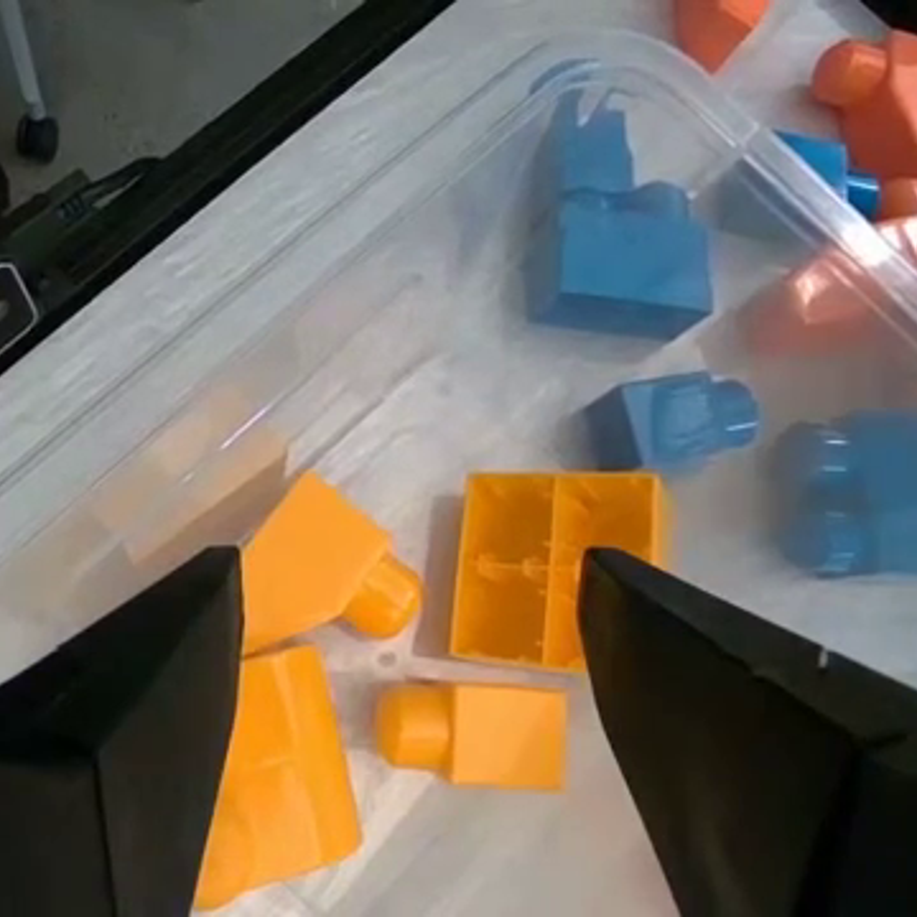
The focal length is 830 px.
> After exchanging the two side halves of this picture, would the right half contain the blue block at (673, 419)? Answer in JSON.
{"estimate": "no"}
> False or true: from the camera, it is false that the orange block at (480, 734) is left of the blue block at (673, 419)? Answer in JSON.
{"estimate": "false"}
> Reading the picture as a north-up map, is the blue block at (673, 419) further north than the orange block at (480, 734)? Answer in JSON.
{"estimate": "yes"}
